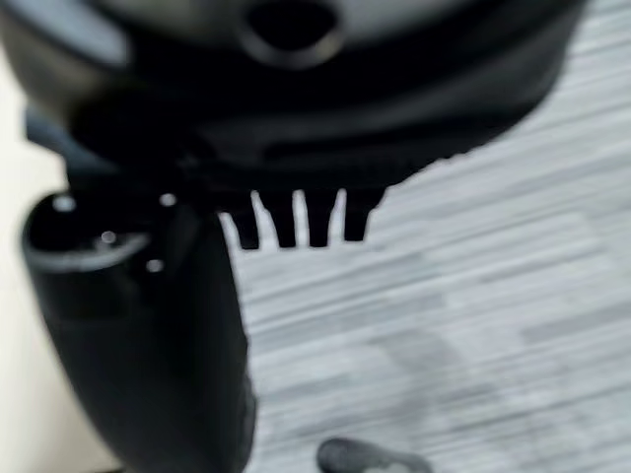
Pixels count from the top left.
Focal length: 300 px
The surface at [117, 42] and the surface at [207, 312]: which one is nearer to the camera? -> the surface at [117, 42]
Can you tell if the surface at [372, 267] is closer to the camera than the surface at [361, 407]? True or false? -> false
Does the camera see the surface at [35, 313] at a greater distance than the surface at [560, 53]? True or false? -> true
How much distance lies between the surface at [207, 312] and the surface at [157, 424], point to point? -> about 2.9 cm
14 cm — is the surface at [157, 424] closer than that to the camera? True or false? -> true
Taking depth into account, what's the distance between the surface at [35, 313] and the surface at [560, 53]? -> about 49.1 cm
